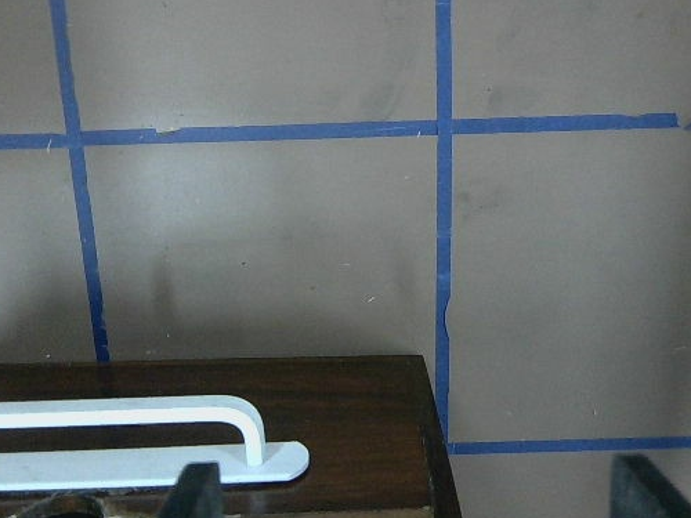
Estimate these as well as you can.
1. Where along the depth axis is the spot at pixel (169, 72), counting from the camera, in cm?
Its depth is about 41.0 centimetres.
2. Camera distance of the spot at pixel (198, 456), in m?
I'd estimate 0.324 metres.
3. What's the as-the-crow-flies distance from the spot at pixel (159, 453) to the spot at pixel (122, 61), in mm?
It comes to 244 millimetres.
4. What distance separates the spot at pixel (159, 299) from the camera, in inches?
The depth is 17.9 inches.
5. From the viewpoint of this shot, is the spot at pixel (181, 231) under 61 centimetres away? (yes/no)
Yes.
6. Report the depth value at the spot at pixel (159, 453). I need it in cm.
Maybe 32.3 centimetres.
